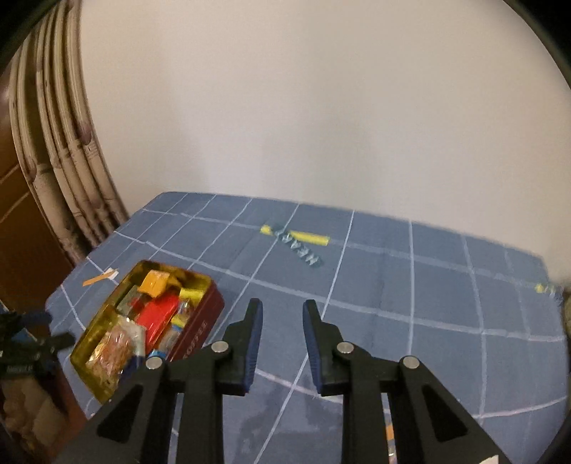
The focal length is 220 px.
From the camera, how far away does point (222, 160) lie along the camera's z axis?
518 mm

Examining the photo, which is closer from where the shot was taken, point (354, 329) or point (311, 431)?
point (311, 431)

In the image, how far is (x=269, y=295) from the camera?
313 millimetres

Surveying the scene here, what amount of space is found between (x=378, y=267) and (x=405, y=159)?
209mm

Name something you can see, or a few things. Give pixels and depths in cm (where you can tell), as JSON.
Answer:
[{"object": "plain off-white wall", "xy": [321, 107], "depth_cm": 34.3}, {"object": "brown wooden panel", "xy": [21, 214]}, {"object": "blue cloth", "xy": [428, 303], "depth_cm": 25.5}]

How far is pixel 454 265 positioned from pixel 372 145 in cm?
26.4

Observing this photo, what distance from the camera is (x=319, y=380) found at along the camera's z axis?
0.216 feet

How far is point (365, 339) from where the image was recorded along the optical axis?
23.7 centimetres

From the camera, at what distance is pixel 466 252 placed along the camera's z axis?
1.011ft

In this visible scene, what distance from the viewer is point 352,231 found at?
0.399m

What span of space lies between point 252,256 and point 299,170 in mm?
212

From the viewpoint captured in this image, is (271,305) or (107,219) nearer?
(271,305)

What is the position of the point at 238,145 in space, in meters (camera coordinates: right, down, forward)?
(-0.099, -0.237, 0.470)

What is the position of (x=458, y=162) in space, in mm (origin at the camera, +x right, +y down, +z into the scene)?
(326, -154, 281)

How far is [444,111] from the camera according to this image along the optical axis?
24.1 centimetres

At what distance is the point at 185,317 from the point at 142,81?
68.7cm

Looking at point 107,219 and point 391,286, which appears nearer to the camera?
point 391,286

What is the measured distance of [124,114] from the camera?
21.33 inches
